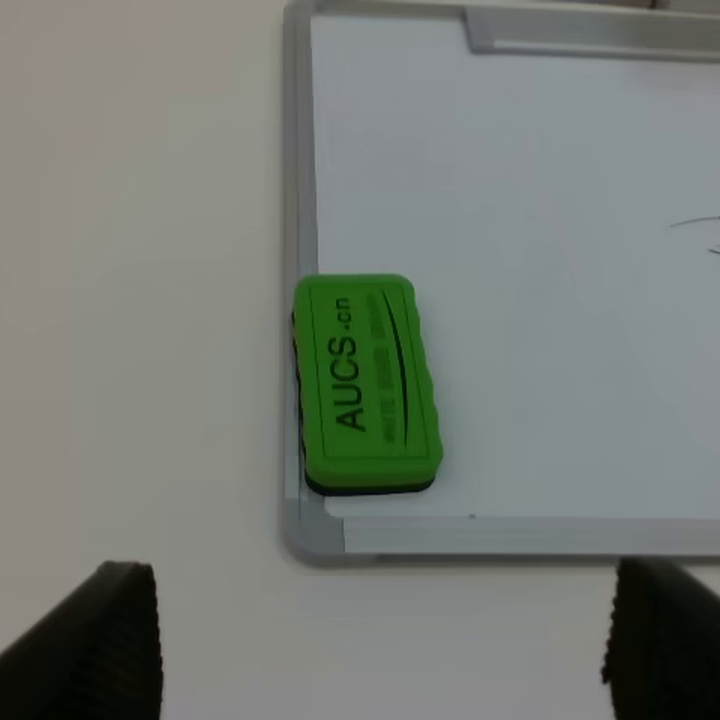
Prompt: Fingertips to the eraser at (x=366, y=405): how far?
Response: about 10.3 in

